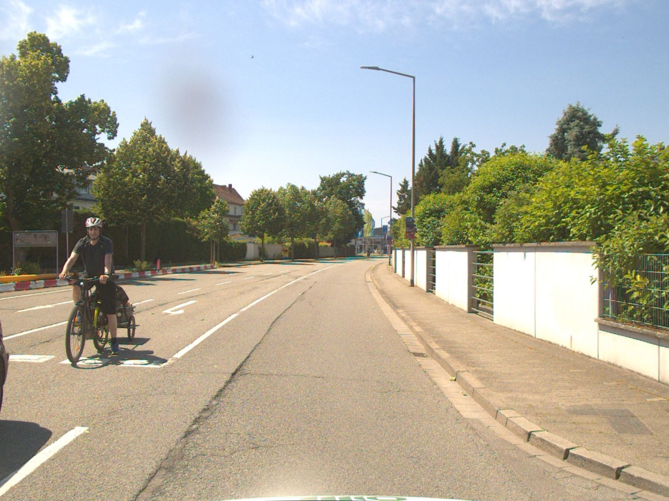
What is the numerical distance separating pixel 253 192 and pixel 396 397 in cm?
6147

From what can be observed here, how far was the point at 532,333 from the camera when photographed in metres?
11.9

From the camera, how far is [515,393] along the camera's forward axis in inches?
291

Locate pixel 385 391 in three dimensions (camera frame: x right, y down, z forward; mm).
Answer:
(581, 1550, 7779)

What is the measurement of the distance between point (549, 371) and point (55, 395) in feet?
19.1

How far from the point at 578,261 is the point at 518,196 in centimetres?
301

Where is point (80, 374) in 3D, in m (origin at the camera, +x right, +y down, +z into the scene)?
(-3.02, 1.41, 7.95)

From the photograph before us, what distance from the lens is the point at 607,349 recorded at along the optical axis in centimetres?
911

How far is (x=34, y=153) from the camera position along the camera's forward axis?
102 feet

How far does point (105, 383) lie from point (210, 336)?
4.38m

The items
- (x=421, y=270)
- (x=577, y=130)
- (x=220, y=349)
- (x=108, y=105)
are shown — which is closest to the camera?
(x=220, y=349)

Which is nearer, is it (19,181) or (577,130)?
(19,181)

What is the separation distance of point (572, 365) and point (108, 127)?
2939 centimetres

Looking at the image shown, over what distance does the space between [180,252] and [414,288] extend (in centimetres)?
3528

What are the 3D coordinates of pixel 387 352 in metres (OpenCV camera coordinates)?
(0.85, 1.55, 10.80)

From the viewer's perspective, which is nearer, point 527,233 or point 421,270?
point 527,233

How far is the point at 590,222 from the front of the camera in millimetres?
9783

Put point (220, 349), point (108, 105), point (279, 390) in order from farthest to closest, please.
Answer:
1. point (108, 105)
2. point (220, 349)
3. point (279, 390)

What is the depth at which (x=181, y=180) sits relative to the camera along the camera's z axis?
139 ft

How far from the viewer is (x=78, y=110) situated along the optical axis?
33063 mm

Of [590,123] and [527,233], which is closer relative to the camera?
[527,233]

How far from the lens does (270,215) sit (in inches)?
2616

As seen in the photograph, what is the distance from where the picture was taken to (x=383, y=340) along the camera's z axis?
12.1 meters
